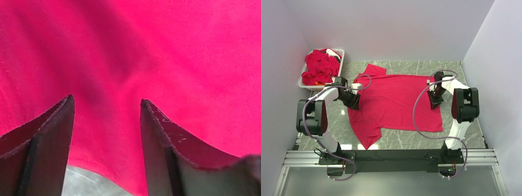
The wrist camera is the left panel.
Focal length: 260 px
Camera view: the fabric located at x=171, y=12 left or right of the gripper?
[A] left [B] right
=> [B] right
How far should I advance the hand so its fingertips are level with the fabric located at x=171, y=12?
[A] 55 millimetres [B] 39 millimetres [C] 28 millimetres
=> [A] 55 millimetres
